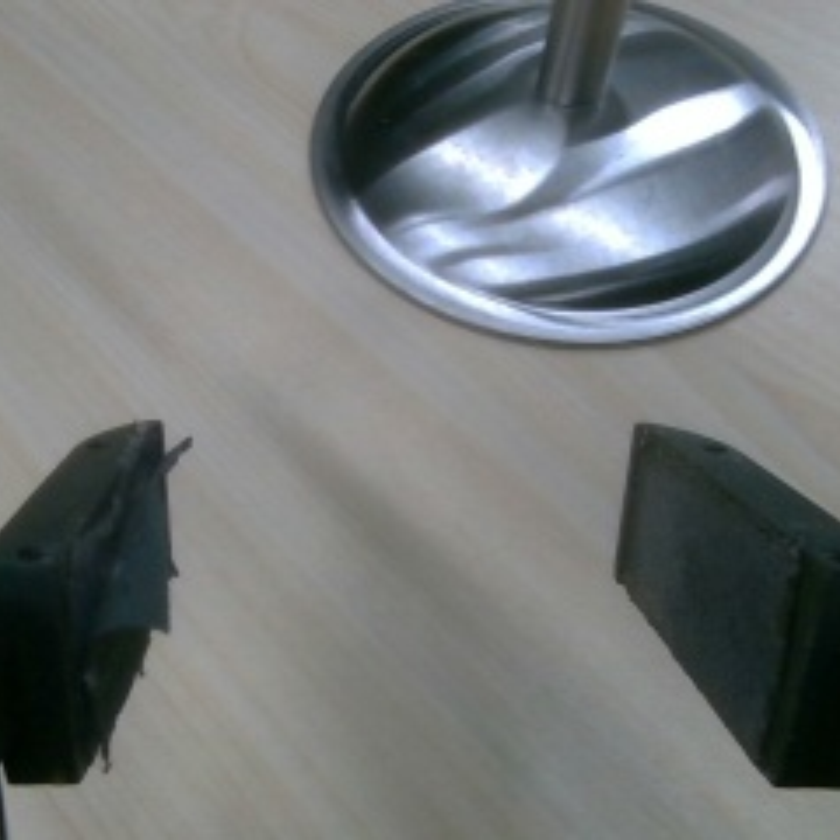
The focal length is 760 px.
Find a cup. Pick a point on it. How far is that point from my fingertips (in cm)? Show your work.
Where the fingertips would meet: pixel (383, 478), depth: about 11.2 cm
Cup: pixel (652, 246), depth: about 20.2 cm
Forward = object depth - fingertip depth = 20.2 - 11.2 = 9.0 cm
Right of the fingertips: about 7.9 cm
Down from the fingertips: about -5.5 cm
Distance = sqrt(forward^2 + right^2 + down^2) = sqrt(9.0^2 + 7.9^2 + (-5.5)^2) = 13.2 cm
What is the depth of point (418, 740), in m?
0.153
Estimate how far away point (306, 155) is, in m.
0.230
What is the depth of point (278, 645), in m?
0.163
